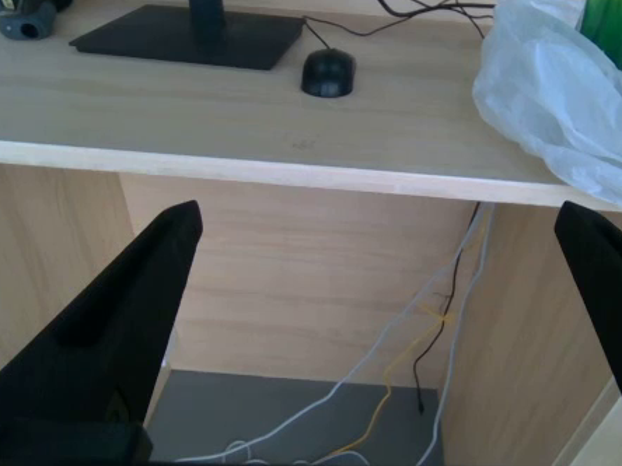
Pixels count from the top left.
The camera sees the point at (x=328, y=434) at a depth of 109.8 centimetres.
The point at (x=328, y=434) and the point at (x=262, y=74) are 91.2 centimetres apart.
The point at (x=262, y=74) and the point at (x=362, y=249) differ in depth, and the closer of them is the point at (x=262, y=74).
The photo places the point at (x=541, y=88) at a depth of 29.7 centimetres.
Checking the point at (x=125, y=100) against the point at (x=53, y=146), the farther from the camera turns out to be the point at (x=125, y=100).
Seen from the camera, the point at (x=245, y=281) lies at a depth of 102.6 centimetres.
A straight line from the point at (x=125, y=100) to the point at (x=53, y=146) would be 8.5 centimetres long.
